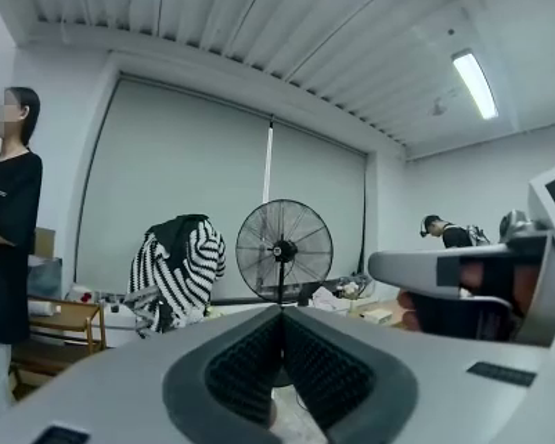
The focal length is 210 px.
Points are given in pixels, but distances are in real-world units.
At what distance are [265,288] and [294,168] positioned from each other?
1.450m

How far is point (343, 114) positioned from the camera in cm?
252.3

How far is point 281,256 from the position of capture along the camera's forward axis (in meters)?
1.567

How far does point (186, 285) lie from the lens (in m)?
1.200

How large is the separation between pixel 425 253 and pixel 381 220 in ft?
10.204

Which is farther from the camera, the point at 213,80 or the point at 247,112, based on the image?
the point at 247,112

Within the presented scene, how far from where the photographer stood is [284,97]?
6.788 ft

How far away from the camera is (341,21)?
1.251 metres

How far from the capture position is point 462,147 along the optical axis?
254.2 centimetres

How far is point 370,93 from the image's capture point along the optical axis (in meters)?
2.110

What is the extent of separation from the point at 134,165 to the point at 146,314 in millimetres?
1272

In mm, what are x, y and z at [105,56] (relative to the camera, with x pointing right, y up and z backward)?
(-1568, 1489, -1226)

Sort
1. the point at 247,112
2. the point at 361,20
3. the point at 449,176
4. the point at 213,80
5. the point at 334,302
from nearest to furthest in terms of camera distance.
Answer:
1. the point at 361,20
2. the point at 213,80
3. the point at 247,112
4. the point at 334,302
5. the point at 449,176

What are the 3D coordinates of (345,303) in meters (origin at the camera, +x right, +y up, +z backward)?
(0.849, -1.034, -2.495)

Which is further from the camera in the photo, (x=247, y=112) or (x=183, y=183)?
(x=247, y=112)

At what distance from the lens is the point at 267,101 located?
6.727ft

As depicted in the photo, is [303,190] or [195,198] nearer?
[195,198]

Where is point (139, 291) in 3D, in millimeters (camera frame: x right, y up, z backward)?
(-817, -423, -1084)

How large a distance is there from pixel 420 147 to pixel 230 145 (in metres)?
3.176

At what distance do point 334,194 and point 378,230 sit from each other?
0.860m

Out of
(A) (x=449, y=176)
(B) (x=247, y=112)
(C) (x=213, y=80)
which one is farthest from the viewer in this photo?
(A) (x=449, y=176)

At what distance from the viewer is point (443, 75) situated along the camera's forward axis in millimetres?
1559

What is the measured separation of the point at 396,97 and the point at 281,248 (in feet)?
7.491
